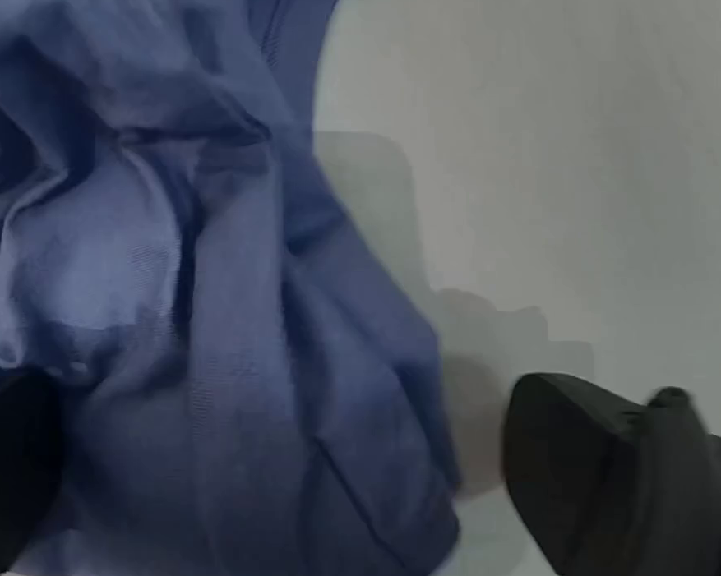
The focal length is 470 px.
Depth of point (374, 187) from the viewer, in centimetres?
Depth: 12.1 centimetres.
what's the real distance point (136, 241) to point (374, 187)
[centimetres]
Just about 6.5 centimetres.
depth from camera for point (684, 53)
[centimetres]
Maybe 14.8 centimetres.
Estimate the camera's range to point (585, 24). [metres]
It's roughly 0.139 metres from the lens.
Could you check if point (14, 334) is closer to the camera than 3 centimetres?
no
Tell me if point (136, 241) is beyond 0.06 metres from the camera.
yes
